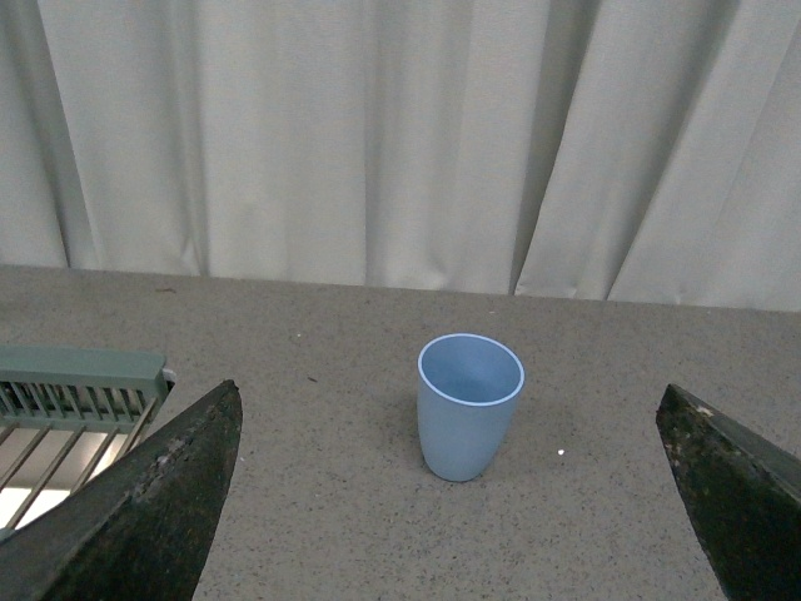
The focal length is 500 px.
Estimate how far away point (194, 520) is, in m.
0.08
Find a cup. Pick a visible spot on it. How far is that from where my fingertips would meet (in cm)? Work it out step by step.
Where the fingertips would meet: at (444, 413), depth ≈ 10.2 cm
Cup: at (471, 376), depth ≈ 42.1 cm
Ahead = object depth − fingertip depth = 42.1 − 10.2 = 31.9 cm
Right of the fingertips ≈ 5.1 cm
Down from the fingertips ≈ 3.6 cm
Straight-line distance = √(ahead² + right² + down²) = √(31.9² + 5.1² + 3.6²) = 32.5 cm
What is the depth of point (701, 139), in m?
0.53
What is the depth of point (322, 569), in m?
0.35
